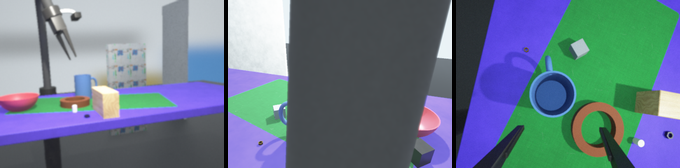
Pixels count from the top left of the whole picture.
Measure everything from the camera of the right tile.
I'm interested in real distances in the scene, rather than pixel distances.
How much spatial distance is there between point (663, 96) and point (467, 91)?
106.7 centimetres

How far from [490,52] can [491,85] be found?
71 mm

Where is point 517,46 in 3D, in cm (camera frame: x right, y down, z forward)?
(-11.1, -8.3, 33.0)

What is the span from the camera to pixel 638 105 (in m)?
0.340

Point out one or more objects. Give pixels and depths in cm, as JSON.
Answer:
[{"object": "block", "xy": [578, 49], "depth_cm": 31.7}, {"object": "nut", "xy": [526, 48], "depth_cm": 33.0}, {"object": "mug", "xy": [552, 92], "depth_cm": 32.6}, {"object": "cap", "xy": [638, 142], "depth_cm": 32.4}]

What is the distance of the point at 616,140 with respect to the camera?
0.315 meters

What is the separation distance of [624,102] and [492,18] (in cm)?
35.5

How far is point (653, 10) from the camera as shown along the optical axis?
15.29 inches

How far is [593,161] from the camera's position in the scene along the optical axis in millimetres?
327

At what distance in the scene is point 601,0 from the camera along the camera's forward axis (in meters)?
0.370

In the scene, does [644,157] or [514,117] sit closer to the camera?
[514,117]

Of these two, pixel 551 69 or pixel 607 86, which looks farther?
pixel 607 86

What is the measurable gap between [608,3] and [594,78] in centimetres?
19.3

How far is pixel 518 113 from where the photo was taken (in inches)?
12.42

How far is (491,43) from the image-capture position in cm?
32.3

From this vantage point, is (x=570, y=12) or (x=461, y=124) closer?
(x=570, y=12)

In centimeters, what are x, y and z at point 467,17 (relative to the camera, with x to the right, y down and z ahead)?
(-67.9, -45.3, 100.5)

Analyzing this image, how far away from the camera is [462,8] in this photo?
39.58 inches
